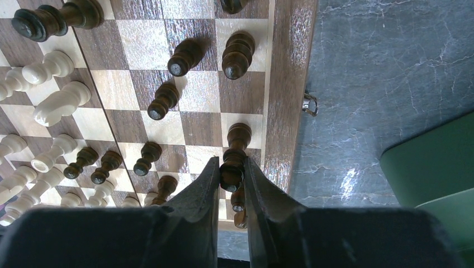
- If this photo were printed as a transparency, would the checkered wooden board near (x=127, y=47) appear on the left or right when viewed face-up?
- Left.
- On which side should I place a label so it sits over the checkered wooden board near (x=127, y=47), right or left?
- Left.
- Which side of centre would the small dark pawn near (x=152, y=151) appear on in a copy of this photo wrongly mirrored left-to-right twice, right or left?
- Left.
